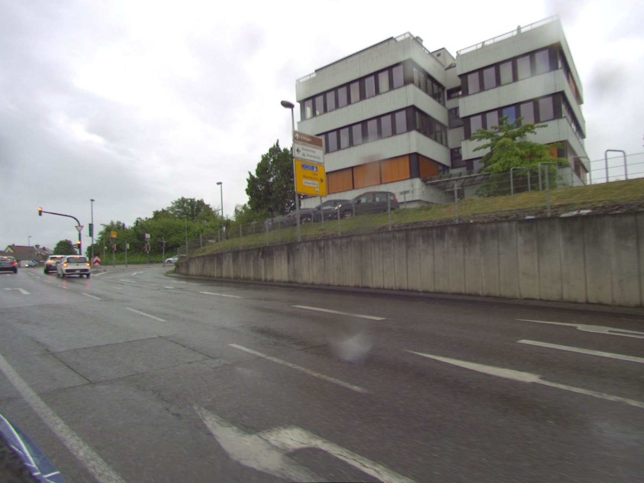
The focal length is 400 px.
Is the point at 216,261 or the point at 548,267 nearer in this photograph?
the point at 548,267

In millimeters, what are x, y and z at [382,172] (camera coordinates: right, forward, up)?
(4358, 28471, 4786)

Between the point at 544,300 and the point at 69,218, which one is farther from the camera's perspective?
the point at 69,218

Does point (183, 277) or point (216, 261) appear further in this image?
point (183, 277)

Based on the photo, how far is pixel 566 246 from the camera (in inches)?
361

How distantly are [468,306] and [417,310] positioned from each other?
6.16 feet

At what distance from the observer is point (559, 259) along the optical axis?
30.4ft

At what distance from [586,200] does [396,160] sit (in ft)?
60.1

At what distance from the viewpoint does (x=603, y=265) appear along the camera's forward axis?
859 cm

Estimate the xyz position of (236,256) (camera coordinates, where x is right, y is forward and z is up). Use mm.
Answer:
(-4445, 21054, -786)

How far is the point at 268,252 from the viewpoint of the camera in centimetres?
1877

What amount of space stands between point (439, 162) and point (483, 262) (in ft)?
67.5

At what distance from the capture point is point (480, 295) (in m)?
10.7

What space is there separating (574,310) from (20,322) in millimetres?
11929

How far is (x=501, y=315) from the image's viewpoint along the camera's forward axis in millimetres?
10234

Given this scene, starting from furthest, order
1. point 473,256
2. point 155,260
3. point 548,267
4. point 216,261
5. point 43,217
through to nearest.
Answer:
point 155,260
point 43,217
point 216,261
point 473,256
point 548,267

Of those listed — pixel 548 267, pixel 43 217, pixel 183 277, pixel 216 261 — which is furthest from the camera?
pixel 43 217

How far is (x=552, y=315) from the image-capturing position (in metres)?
9.22

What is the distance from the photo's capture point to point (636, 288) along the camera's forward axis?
814 cm

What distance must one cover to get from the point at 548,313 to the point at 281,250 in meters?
11.5

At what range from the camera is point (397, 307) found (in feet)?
42.3

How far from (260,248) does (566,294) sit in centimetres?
1366

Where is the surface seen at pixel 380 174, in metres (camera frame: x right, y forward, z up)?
(4.23, 28.63, 4.71)
